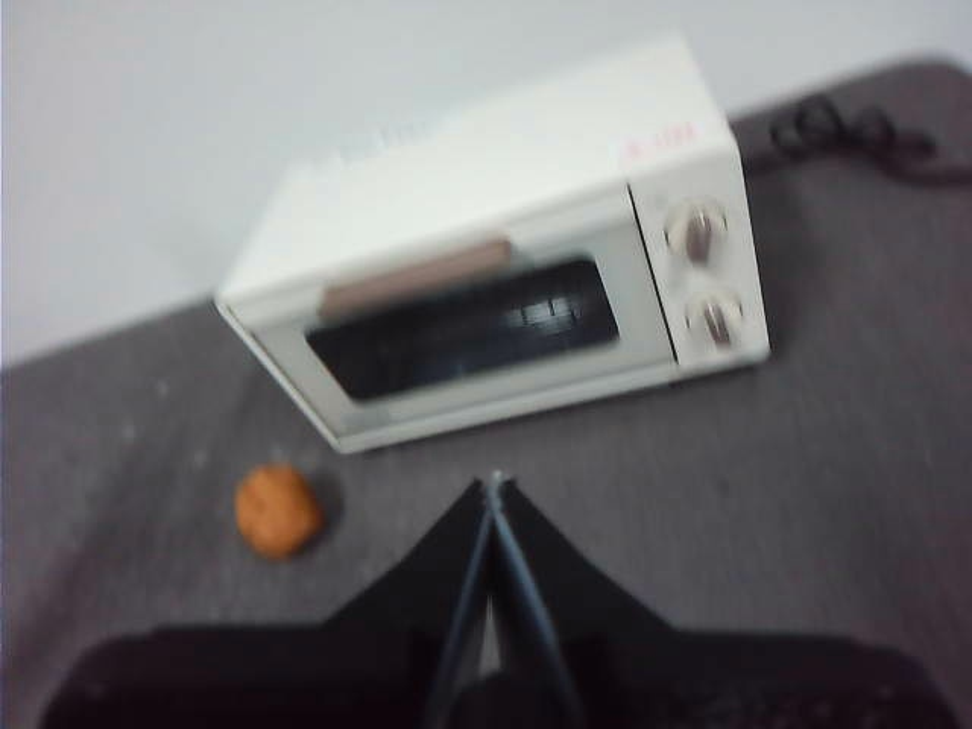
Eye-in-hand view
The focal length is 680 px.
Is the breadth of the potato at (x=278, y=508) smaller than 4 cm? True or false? false
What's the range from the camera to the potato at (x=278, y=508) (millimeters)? 527 mm
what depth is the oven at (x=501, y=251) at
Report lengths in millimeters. 423 mm
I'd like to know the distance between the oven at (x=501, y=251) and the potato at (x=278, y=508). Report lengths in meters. 0.270 m
